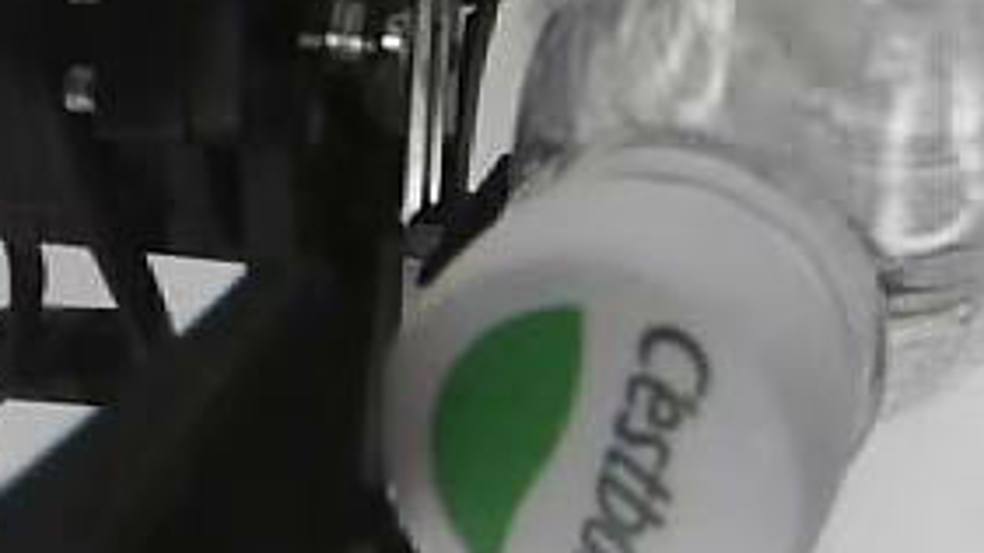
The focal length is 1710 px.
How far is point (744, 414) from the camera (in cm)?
9.9
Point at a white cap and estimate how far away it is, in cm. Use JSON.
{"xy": [632, 386], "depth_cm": 9.9}
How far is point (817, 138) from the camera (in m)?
0.147
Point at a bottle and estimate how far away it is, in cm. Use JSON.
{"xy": [817, 96], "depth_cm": 14.8}
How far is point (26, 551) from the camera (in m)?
0.082
